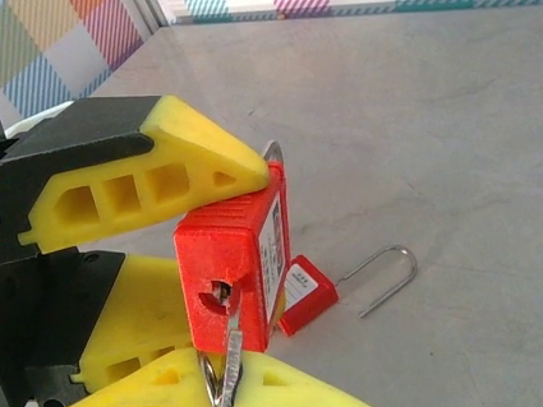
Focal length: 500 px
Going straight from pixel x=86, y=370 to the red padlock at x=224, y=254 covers 5.4 centimeters.
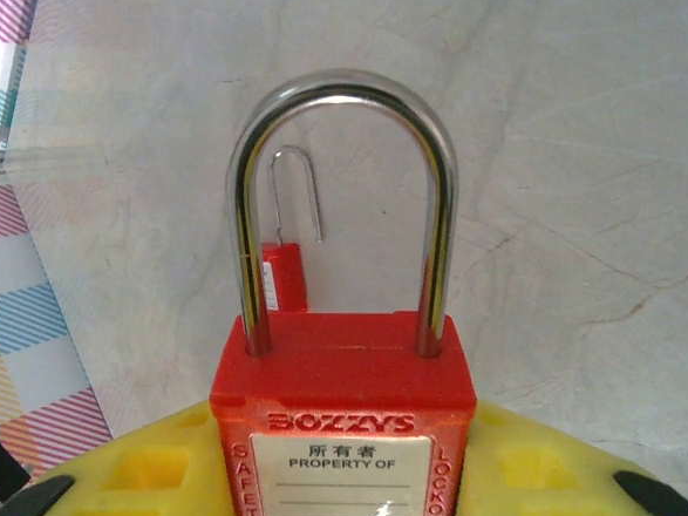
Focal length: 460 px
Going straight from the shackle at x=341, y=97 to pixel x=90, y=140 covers 47.9 centimeters.
